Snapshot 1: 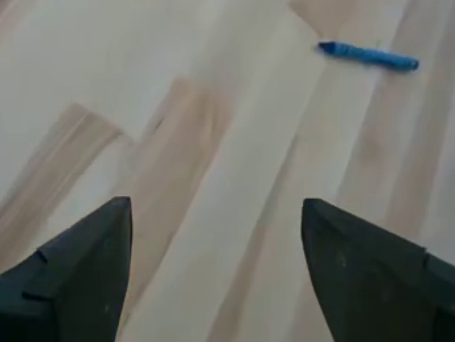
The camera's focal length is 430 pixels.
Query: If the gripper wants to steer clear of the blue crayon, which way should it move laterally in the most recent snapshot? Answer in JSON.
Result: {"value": "left"}
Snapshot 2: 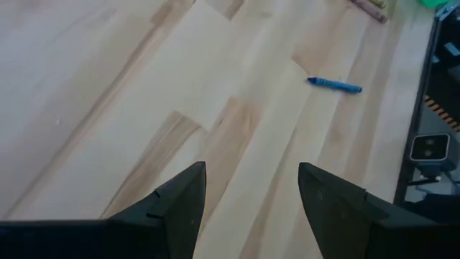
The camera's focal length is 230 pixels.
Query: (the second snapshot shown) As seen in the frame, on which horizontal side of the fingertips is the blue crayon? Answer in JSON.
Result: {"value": "right"}
